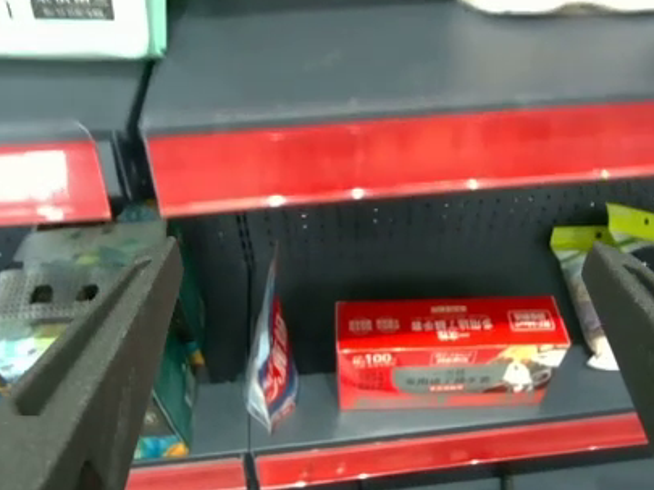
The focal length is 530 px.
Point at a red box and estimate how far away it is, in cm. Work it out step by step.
Pixel: (454, 351)
Endpoints: (336, 356), (567, 348)
Span in pixels = sqrt((567 - 336)^2 + (356 - 348)^2) = 231 px
True span: about 23.7 cm
Distance from the camera = focal length * true span / span in pixels = 530 * 23.7 / 231 = 54.4 cm
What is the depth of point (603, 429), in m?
0.628
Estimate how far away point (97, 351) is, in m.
0.092
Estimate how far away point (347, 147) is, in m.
0.277
